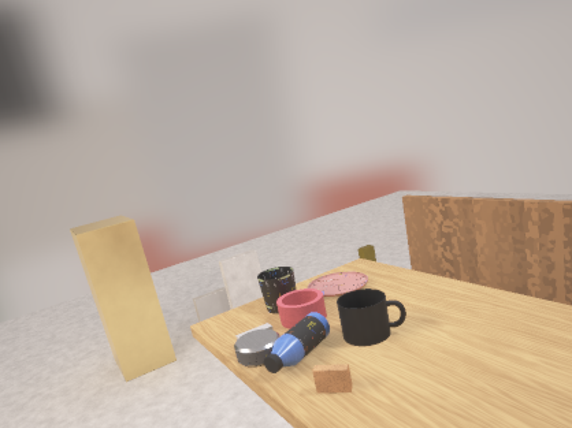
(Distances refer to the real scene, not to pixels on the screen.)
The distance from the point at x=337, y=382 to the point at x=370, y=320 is 14.7 centimetres.
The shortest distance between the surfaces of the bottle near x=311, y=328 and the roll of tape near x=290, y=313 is 3.7 centimetres.
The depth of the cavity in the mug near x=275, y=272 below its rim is 7.8 centimetres.
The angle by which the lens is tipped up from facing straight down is 80°.
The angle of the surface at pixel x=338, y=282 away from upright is 88°.
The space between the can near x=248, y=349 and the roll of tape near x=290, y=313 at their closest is 6.3 centimetres.
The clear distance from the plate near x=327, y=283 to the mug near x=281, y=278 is 3.6 centimetres.
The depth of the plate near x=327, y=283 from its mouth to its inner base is 0.9 centimetres.
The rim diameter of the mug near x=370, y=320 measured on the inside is 8.5 centimetres.
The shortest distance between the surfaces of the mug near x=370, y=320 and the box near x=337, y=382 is 12.0 centimetres.
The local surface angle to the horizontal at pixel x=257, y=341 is 1°.
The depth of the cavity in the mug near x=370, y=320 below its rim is 7.0 centimetres.
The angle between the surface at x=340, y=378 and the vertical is 1°.
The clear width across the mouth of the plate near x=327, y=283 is 14.0 centimetres.
